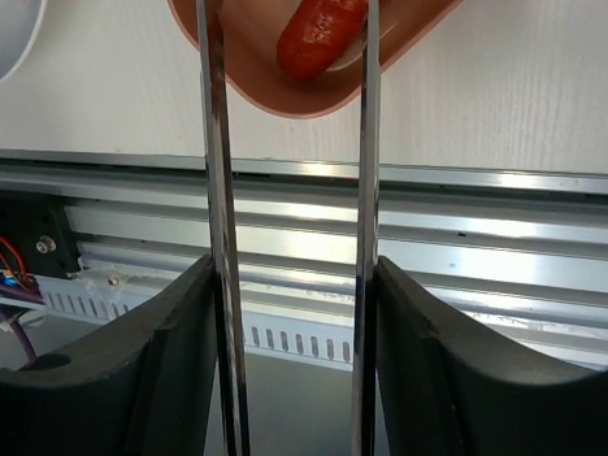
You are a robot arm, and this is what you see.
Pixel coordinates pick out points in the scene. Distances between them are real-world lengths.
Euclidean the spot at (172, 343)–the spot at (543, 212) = 9 in
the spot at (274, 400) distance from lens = 16 in
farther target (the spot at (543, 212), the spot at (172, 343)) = The spot at (543, 212)
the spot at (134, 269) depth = 14 in
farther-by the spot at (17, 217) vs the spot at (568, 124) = 6 in
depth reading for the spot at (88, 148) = 13 in
